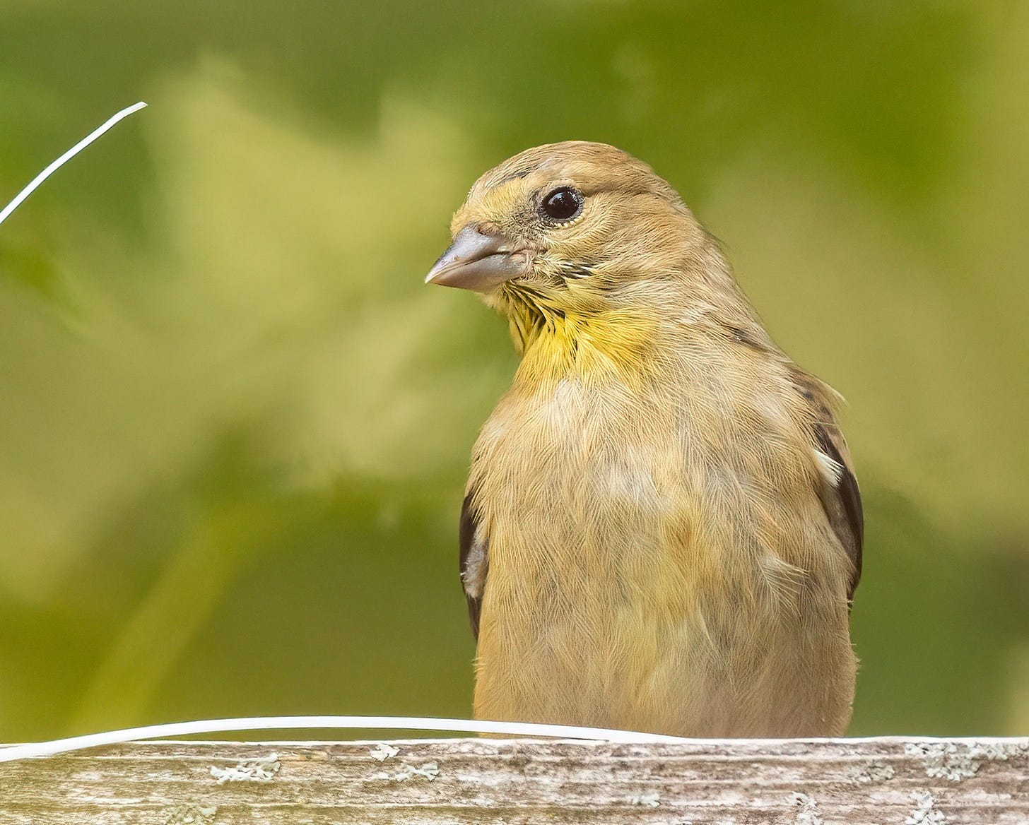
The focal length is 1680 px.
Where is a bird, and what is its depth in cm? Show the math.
Position in the image: (644, 470)
Edges: (554, 145), (722, 734)
Apparent span = √((722 − 554)² + (734 − 145)²) = 612 px
Physical span ≈ 6.1 cm
Distance from the camera = focal length × physical span / apparent span = 1680 × 6.1 / 612 = 16.7 cm
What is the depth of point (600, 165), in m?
0.17
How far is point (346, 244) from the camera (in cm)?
19.5
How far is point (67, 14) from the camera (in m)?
0.19
